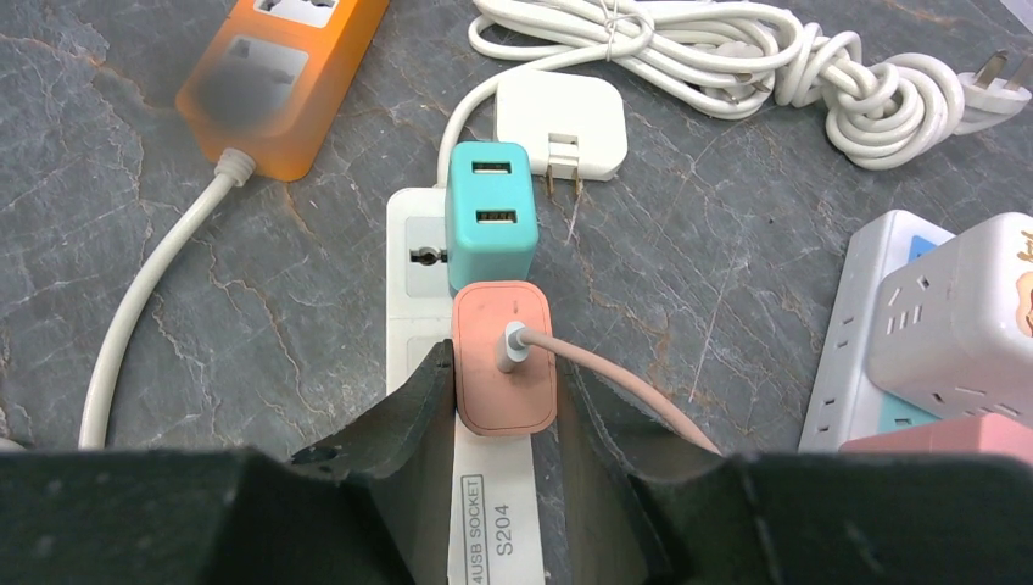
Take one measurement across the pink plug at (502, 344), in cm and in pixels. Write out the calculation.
True span ≈ 4.1 cm
Endpoints: (498, 282), (510, 434)
Span in pixels = √((510 − 498)² + (434 − 282)²) = 152 px
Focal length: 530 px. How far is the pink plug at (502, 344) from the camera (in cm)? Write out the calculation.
Depth = focal length × true span / span in pixels = 530 × 4.1 / 152 = 14.3 cm
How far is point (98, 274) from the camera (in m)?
0.21
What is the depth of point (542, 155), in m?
0.25
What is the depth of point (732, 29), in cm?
27.0
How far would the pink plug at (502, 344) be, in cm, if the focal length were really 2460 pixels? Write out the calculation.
Depth = focal length × true span / span in pixels = 2460 × 4.1 / 152 = 66.4 cm
